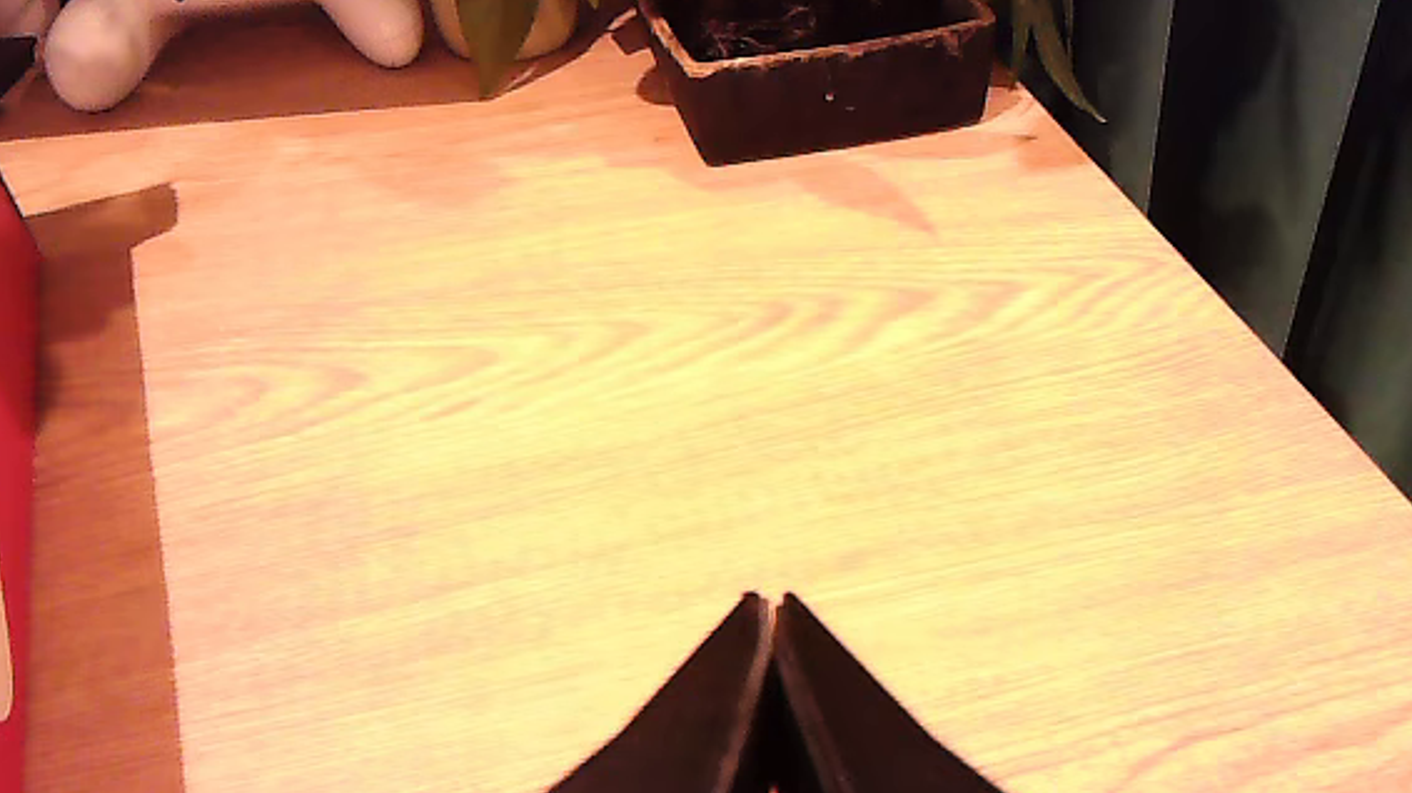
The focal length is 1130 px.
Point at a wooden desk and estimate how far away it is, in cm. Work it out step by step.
Pixel: (692, 410)
Opposite edges: (37, 489), (1387, 482)
Size in pixels = √((1387 - 37)² + (489 - 482)²) = 1350 px
Physical size ≈ 35.8 cm
Depth = focal length × physical size / size in pixels = 1130 × 35.8 / 1350 = 30.0 cm
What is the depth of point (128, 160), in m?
0.460
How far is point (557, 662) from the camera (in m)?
0.260
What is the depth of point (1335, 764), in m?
0.232
